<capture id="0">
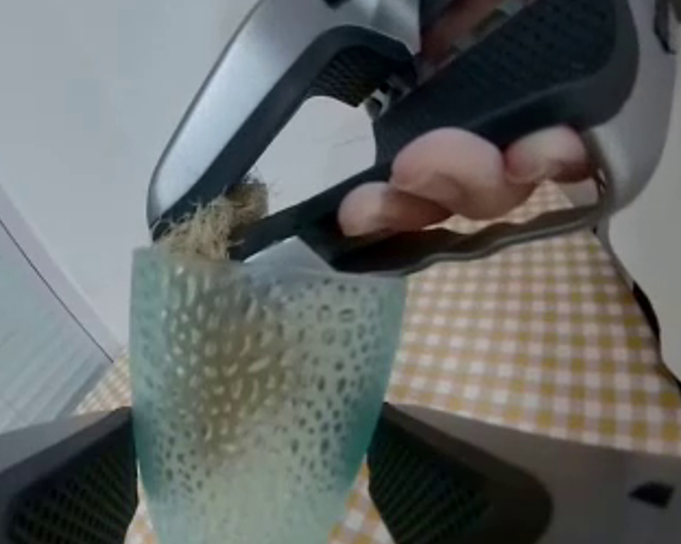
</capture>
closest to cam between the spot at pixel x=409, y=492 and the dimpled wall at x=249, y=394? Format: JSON {"value": "dimpled wall at x=249, y=394"}
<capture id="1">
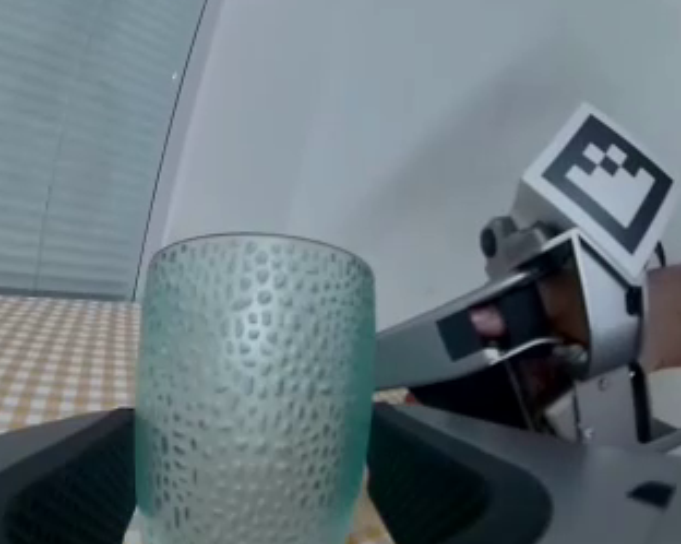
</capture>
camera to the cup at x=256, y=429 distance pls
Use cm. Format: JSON {"value_cm": 6.5}
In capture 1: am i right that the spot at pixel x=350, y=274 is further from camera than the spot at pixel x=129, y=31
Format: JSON {"value": false}
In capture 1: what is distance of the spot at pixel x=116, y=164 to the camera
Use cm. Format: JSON {"value_cm": 37.9}
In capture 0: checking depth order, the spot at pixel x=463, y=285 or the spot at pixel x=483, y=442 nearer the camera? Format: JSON {"value": "spot at pixel x=483, y=442"}
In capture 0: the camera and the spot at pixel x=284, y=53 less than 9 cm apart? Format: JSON {"value": true}
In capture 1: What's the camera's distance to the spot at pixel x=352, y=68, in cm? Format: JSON {"value_cm": 58.1}
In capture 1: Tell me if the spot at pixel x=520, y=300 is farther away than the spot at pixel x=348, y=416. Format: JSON {"value": true}
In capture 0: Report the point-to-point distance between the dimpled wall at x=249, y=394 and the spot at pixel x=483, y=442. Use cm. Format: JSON {"value_cm": 6.5}
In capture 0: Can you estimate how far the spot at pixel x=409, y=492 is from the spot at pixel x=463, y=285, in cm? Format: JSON {"value_cm": 23.8}
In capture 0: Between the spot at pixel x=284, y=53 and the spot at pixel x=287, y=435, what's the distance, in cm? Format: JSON {"value_cm": 9.6}
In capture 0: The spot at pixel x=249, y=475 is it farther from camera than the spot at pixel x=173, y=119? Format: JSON {"value": false}
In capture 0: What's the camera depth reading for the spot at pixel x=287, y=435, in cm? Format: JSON {"value_cm": 8.1}
